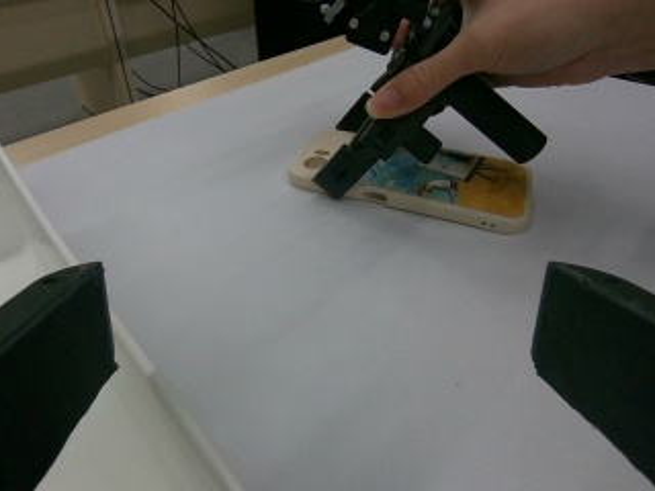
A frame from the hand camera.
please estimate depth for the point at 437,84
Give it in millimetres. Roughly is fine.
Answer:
252 mm
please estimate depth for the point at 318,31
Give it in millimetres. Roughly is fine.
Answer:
1444 mm
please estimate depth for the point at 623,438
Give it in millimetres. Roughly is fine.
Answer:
79 mm
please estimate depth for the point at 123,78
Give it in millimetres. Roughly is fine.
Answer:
1570 mm
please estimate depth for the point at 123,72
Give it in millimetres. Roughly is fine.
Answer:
1557 mm
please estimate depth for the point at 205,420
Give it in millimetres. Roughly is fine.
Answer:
194 mm
